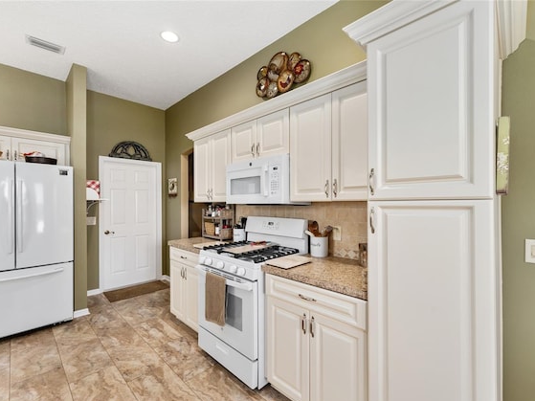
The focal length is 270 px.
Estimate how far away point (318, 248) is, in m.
2.203
